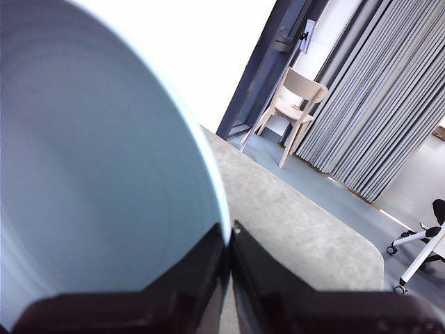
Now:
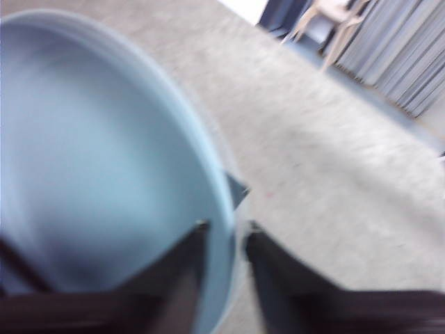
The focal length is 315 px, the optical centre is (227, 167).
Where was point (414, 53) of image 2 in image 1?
[362, 146]
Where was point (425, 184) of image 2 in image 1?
[363, 274]
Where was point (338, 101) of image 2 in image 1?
[283, 199]
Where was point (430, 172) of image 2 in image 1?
[368, 263]
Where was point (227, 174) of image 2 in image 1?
hidden
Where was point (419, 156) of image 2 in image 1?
[357, 248]
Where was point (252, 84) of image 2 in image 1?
hidden
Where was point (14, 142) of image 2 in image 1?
out of view
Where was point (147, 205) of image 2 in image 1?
hidden
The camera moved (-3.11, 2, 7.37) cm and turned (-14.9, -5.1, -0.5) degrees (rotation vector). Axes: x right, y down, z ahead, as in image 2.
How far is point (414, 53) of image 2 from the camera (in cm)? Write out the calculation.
Match in image 1: (362, 146)
Lens distortion: small
Without the rotation = (362, 146) rotated by (14.9, 5.1, 0.5) degrees = (406, 59)
Parallax in x = 406 - 414 = -8 px, too small to triangulate
Estimated depth ~ 278.3 cm
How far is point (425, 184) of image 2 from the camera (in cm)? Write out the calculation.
Match in image 1: (363, 274)
Lens distortion: small
Without the rotation = (363, 274) rotated by (14.9, 5.1, 0.5) degrees = (389, 192)
Parallax in x = 389 - 425 = -36 px
Pixels from centre = 389 - 227 = 162 px
Depth = (focal length * move right - pixels from centre * move ahead) / parallax = (315 * (-3.11) - 162 * 7.37) / (-36) = (-979.65 - 1193.94) / (-36) = -2173.59 / (-36) = 60.4 cm
